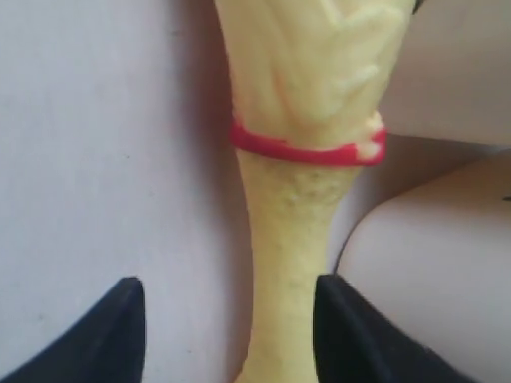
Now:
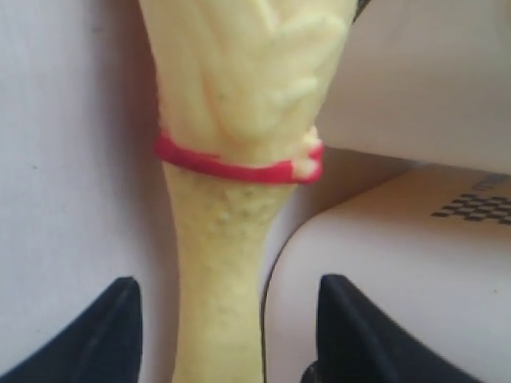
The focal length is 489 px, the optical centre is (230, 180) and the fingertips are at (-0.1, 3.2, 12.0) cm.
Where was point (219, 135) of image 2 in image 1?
[287, 122]
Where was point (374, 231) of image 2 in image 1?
[440, 215]
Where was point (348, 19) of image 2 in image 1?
[407, 8]
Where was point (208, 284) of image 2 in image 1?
[280, 261]
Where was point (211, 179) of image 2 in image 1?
[280, 163]
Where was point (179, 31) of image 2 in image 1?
[252, 30]
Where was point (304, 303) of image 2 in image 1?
[369, 285]
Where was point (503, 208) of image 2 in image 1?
out of view
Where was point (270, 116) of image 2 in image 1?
[334, 102]
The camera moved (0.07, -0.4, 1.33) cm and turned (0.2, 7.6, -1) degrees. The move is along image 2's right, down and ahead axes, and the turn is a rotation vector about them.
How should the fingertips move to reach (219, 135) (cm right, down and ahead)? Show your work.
Same point in image 1: (287, 122)
Lens distortion: small, but there's too little parallax to triangulate reliably
Estimated depth: about 11.2 cm
Right of the camera = (x - centre x) * depth / focal length = (219 - 230) * 11.2 / 489 = -0.3 cm
Down from the camera = (y - centre y) * depth / focal length = (135 - 180) * 11.2 / 489 = -1.0 cm
From the fingertips = (right, down, depth) - fingertips = (-0.3, -1.0, 11.2) - (-0.1, 3.2, 12.0) = (-0.2, -4.2, -0.8) cm
Would the fingertips close on that exact spot? no
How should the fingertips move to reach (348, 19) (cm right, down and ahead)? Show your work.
Same point in image 1: (407, 8)
Lens distortion: small
Corrected for the turn = (407, 8) rotated by (-0.2, -7.6, 1) degrees = (339, 19)
Parallax in x = 339 - 348 = -9 px, too small to triangulate
Estimated depth: about 10.9 cm
Right of the camera = (x - centre x) * depth / focal length = (348 - 230) * 10.9 / 489 = 2.6 cm
Down from the camera = (y - centre y) * depth / focal length = (19 - 180) * 10.9 / 489 = -3.6 cm
From the fingertips = (right, down, depth) - fingertips = (2.6, -3.6, 10.9) - (-0.1, 3.2, 12.0) = (2.7, -6.8, -1.1) cm
Would the fingertips close on that exact spot? no
